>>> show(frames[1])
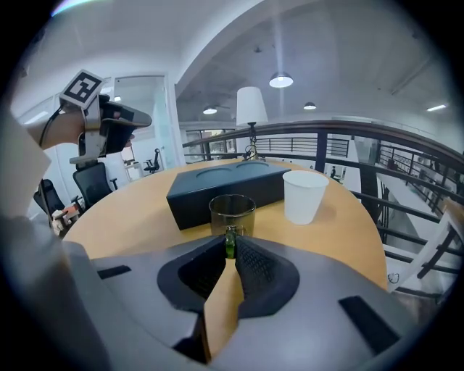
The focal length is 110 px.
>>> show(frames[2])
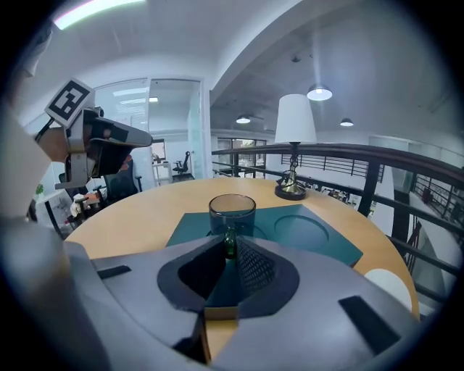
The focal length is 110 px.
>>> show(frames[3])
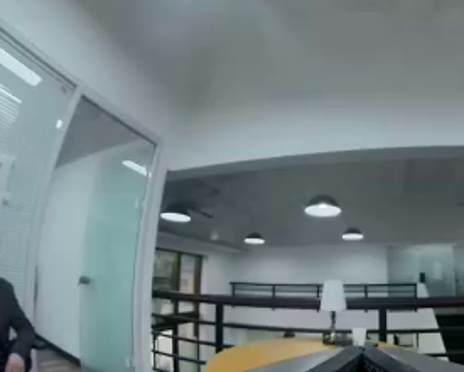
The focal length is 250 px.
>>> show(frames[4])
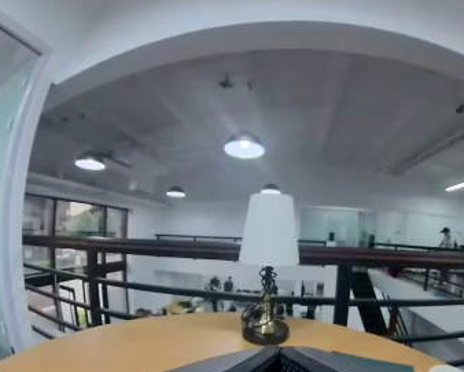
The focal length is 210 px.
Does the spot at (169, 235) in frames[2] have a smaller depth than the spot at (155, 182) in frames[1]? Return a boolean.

True

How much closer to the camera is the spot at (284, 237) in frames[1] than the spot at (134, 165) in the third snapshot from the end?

123 centimetres.

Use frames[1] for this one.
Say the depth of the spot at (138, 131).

315 centimetres.

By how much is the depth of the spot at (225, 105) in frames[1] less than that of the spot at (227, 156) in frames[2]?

130 centimetres.

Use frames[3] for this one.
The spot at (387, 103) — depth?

177 centimetres.

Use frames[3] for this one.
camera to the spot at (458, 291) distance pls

418 centimetres.

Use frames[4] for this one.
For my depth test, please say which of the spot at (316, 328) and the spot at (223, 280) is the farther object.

The spot at (223, 280).

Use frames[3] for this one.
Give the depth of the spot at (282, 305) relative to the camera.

174 centimetres.

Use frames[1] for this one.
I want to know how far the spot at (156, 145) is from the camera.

374 centimetres.

